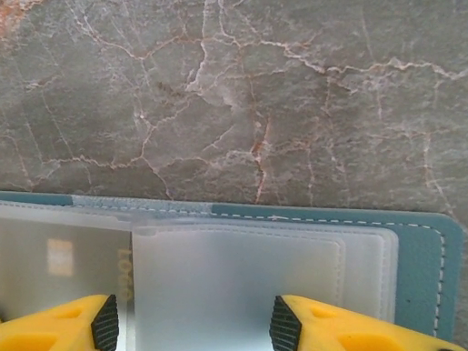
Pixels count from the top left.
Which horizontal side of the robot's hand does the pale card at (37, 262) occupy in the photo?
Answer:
left
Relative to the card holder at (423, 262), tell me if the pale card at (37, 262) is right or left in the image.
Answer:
left
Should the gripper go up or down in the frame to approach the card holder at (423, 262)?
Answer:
up
